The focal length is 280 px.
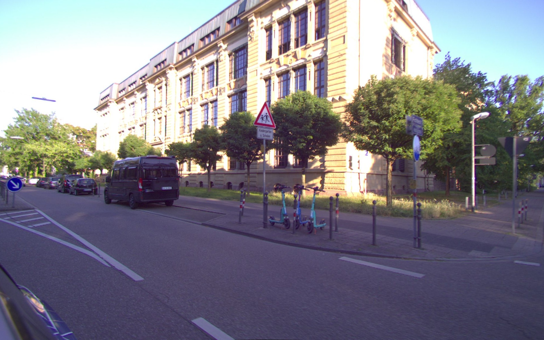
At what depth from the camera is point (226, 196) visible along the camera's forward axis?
22.4 m

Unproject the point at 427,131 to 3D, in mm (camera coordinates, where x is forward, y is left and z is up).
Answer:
(10234, -5780, 1331)

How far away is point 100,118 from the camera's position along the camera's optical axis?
63.5 meters

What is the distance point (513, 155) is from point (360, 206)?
695 centimetres

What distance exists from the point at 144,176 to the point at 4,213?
18.3 ft

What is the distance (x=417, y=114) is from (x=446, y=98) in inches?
44.7

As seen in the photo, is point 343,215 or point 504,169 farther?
point 504,169

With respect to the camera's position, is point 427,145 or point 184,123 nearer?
point 427,145

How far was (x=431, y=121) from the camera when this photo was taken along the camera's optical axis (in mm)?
11390

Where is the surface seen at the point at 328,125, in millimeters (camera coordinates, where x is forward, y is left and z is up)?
(14729, -3146, 2228)

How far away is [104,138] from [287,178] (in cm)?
5306

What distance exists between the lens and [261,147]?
1837 cm

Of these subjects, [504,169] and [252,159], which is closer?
[252,159]

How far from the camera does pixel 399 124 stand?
427 inches

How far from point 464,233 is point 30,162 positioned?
239 ft

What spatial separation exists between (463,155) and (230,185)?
20.6m

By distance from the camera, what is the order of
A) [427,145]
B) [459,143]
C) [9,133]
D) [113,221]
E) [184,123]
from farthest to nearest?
[9,133], [184,123], [459,143], [427,145], [113,221]

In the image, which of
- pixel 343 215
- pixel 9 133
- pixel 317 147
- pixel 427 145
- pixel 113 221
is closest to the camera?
pixel 113 221

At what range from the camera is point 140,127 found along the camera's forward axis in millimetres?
48687

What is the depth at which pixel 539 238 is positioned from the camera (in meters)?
8.44

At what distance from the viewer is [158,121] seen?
43191mm

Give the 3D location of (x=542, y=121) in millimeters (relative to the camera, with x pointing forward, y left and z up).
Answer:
(48325, -47001, 7873)

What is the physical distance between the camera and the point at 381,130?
44.0 ft
